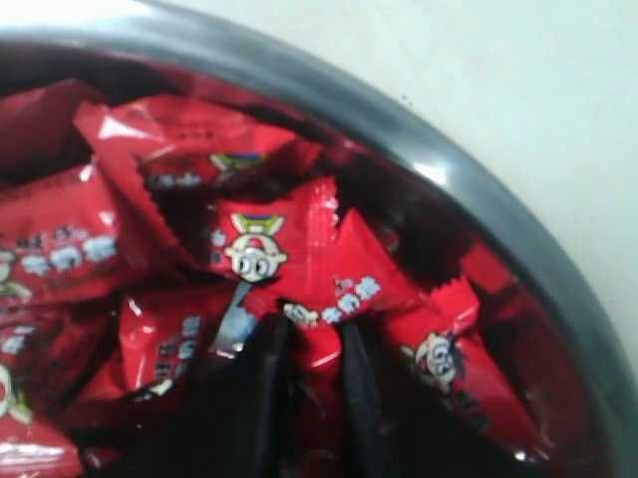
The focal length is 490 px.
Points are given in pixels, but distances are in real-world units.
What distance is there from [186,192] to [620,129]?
3.79 inches

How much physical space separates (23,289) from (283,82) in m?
0.054

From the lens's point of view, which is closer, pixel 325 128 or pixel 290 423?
pixel 325 128

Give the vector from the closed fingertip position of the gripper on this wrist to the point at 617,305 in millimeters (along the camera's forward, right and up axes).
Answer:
(3, 75, 10)

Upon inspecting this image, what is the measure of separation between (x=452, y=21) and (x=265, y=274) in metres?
0.067

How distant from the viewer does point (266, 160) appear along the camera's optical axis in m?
0.086

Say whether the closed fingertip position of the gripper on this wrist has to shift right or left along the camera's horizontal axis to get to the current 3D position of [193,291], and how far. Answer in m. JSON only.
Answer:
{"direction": "left", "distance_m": 0.025}

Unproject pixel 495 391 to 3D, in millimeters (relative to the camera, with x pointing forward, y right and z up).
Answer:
(91, 33, -32)

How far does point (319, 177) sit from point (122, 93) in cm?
3.7

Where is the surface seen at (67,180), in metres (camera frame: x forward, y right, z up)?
(0.082, -0.041, 0.006)

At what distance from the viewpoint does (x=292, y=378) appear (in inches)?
3.85

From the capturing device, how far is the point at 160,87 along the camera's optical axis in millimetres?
81

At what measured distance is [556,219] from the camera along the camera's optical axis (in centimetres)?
11.7

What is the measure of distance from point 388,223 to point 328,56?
1.57 inches

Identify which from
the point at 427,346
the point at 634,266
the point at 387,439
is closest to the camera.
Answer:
the point at 387,439

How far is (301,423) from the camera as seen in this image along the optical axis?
0.098m

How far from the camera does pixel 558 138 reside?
11.3cm

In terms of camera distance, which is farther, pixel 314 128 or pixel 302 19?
pixel 302 19

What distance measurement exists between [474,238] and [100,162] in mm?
63

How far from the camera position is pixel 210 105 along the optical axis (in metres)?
0.082

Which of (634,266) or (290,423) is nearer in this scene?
(290,423)

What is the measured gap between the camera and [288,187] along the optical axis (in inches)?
3.70

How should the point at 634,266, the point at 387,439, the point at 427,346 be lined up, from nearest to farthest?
the point at 387,439 < the point at 427,346 < the point at 634,266

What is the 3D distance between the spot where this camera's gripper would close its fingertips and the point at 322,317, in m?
0.025

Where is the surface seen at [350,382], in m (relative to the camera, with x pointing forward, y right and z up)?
(0.095, 0.006, -0.032)

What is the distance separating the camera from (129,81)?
0.264ft
